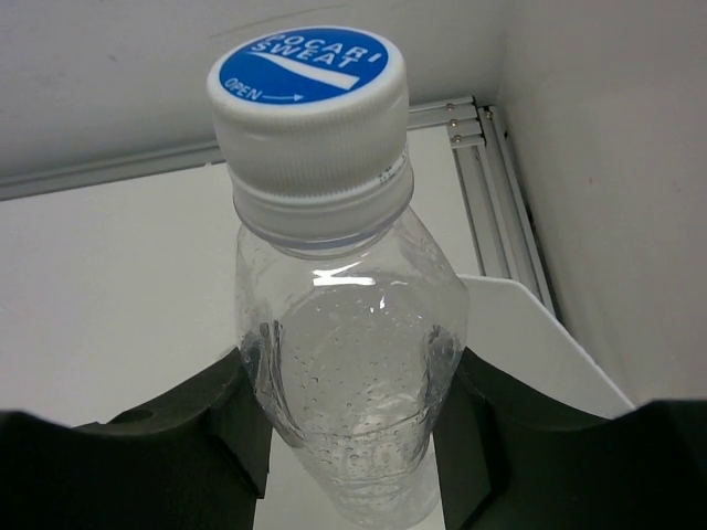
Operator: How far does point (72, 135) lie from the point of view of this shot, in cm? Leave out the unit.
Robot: 64.8
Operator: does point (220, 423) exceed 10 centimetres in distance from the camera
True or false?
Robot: False.
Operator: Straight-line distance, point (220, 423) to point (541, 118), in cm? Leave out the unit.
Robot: 51.7
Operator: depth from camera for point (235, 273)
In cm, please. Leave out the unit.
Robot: 55.3
